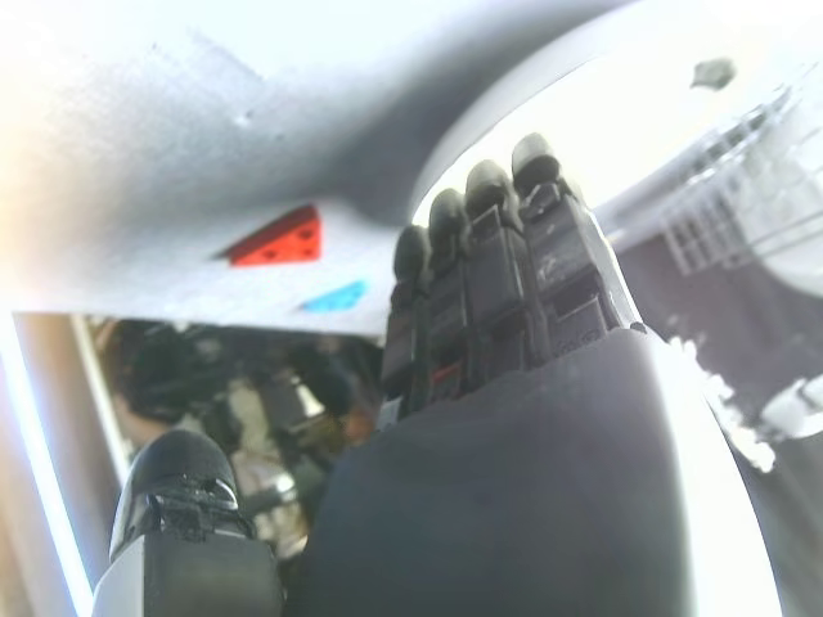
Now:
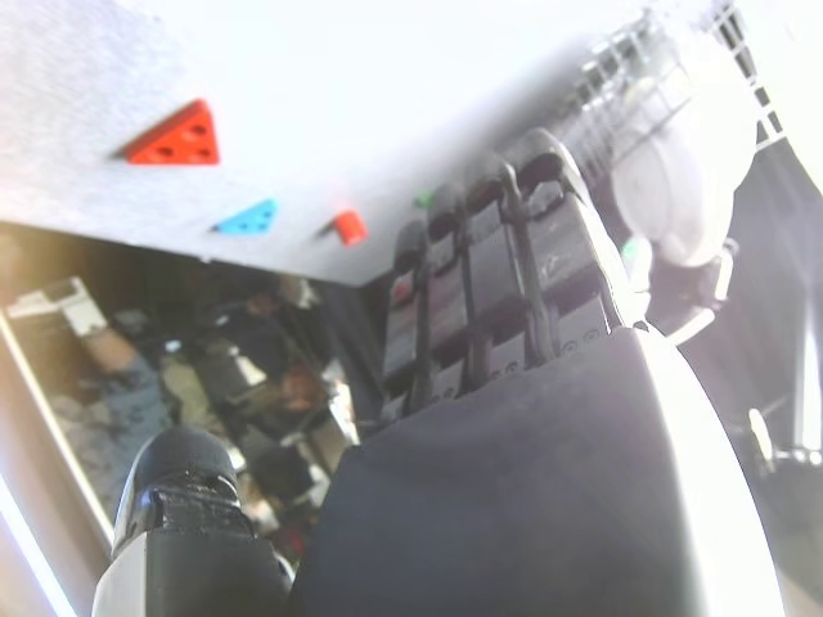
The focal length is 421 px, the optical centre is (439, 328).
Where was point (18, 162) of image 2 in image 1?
[120, 269]
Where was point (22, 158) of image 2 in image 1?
[125, 266]
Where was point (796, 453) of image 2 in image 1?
out of view
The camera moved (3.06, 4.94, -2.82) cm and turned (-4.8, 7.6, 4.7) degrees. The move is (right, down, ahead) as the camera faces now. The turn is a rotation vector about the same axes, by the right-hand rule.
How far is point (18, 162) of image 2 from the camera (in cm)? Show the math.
In image 1: (120, 269)
Lens distortion: too large to triangulate
Estimated depth: about 19.0 cm
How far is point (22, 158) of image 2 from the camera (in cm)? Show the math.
In image 1: (125, 266)
Lens distortion: too large to triangulate
Estimated depth: about 18.9 cm
